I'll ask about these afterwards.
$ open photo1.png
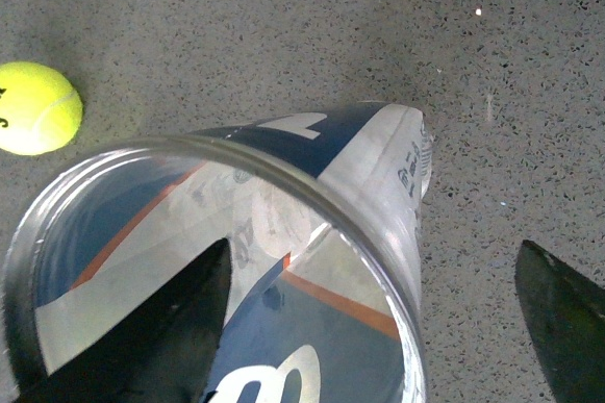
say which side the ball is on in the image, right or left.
left

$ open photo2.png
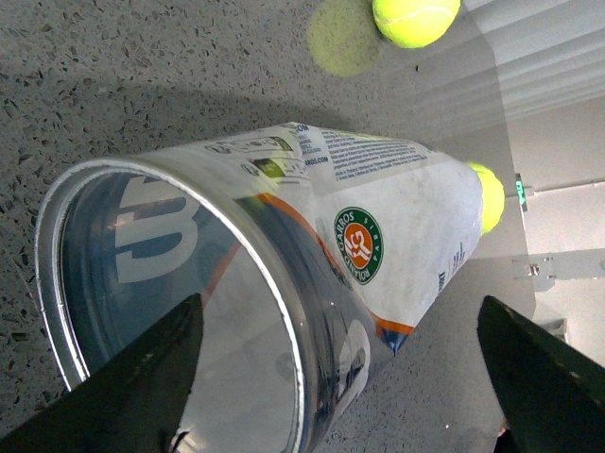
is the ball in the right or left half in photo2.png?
right

